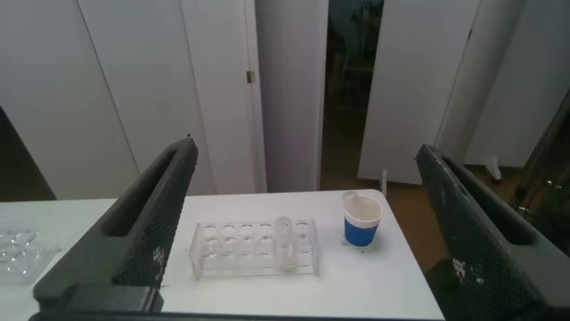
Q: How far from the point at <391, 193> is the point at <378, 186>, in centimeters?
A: About 9.8 centimeters.
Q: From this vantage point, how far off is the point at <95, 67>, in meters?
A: It's 1.244 meters away.
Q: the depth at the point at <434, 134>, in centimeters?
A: It's roughly 160.3 centimeters from the lens.
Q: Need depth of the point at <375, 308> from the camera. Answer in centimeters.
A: Roughly 49.7 centimeters from the viewpoint.
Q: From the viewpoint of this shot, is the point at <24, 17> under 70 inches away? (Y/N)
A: Y
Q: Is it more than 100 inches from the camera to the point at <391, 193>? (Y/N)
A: N
